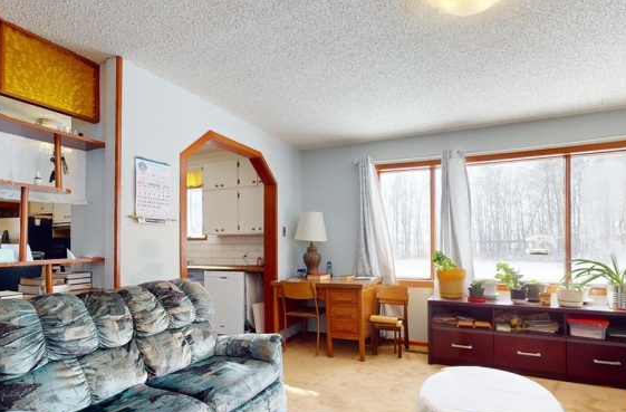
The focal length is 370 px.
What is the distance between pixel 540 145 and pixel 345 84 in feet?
7.37

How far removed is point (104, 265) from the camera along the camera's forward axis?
8.53 ft

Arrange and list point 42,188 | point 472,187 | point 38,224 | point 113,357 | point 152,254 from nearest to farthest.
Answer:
point 113,357 → point 42,188 → point 152,254 → point 472,187 → point 38,224

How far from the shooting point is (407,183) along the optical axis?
14.8 ft

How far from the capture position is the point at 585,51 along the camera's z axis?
2.48 meters

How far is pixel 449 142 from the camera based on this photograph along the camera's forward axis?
4244 millimetres

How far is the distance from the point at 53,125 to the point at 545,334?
4151 mm

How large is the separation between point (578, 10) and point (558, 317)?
8.32 feet

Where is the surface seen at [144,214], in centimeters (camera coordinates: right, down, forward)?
(-123, 8, 278)

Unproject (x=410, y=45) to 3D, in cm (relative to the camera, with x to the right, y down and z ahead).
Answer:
(63, -101, 245)

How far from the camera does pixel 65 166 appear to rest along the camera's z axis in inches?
103

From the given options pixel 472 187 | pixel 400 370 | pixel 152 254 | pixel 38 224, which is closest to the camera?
pixel 152 254

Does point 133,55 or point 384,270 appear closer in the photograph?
point 133,55

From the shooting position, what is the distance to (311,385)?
3.04 meters

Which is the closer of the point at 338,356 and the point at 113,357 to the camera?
the point at 113,357

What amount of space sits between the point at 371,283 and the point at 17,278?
12.1 ft

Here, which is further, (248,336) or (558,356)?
(558,356)

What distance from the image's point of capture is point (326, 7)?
2.07 metres

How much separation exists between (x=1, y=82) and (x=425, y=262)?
158 inches

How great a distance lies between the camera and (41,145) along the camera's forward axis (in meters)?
2.51

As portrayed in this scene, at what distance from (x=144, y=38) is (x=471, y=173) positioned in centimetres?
339

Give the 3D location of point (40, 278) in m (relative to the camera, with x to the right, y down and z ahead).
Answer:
(-1.79, 0.49, 2.47)

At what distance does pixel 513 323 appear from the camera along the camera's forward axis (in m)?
3.31
